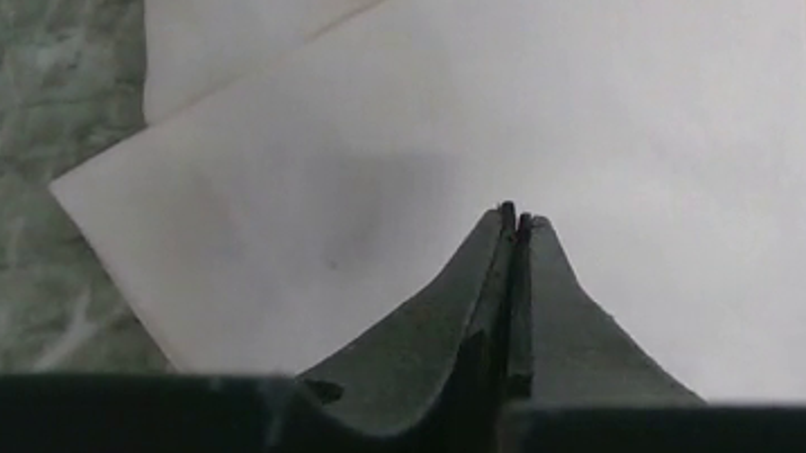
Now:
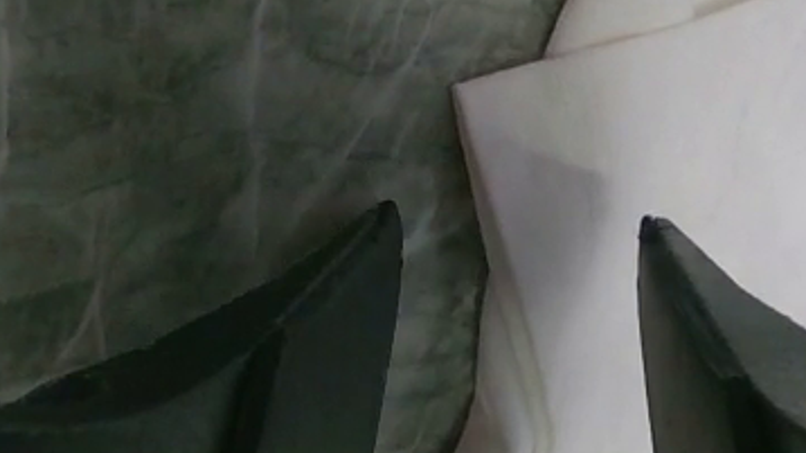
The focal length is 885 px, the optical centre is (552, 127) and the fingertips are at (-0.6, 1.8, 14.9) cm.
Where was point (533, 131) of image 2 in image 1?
[151, 204]
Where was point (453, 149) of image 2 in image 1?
[79, 241]
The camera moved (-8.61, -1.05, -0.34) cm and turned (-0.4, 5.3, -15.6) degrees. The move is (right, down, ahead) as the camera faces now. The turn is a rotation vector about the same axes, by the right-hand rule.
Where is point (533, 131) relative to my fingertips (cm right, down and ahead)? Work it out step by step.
In image 1: (151, 204)
Lens distortion: small
Without the rotation = (151, 204) rotated by (0.4, -5.3, 15.6) degrees = (43, 74)
Parallax in x = 43 − 533 = -490 px
Pixels from centre = 43 − 552 = -509 px
Depth = (focal length × move right − pixels from centre × move ahead) ÷ parallax = (885 × (-8.61) − (-509) × (-0.34)) ÷ (-490) = (-7619.85 − 173.06) ÷ (-490) = -7792.91 ÷ (-490) = 15.9 cm
Right of the camera = (x − centre x) × depth ÷ focal length = (533 − 552) × 15.9 ÷ 885 = -0.3 cm
Down from the camera = (y − centre y) × depth ÷ focal length = (131 − 127) × 15.9 ÷ 885 = 0.1 cm
Offset = (right, down, depth) − fingertips = (-0.3, 0.1, 15.9) − (-0.6, 1.8, 14.9) = (0.3, -1.7, 1.0) cm
Between the fingers? no
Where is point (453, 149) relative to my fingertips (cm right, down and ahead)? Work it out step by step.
In image 1: (79, 241)
Lens distortion: small
Without the rotation = (79, 241) rotated by (0.4, -5.3, 15.6) degrees = (-45, 91)
Parallax in x = -45 − 453 = -498 px
Pixels from centre = -45 − 552 = -597 px
Depth = (focal length × move right − pixels from centre × move ahead) ÷ parallax = (885 × (-8.61) − (-597) × (-0.34)) ÷ (-498) = (-7619.85 − 202.98) ÷ (-498) = -7822.83 ÷ (-498) = 15.7 cm
Right of the camera = (x − centre x) × depth ÷ focal length = (453 − 552) × 15.7 ÷ 885 = -1.8 cm
Down from the camera = (y − centre y) × depth ÷ focal length = (149 − 127) × 15.7 ÷ 885 = 0.4 cm
Offset = (right, down, depth) − fingertips = (-1.8, 0.4, 15.7) − (-0.6, 1.8, 14.9) = (-1.2, -1.4, 0.8) cm
Between the fingers? no
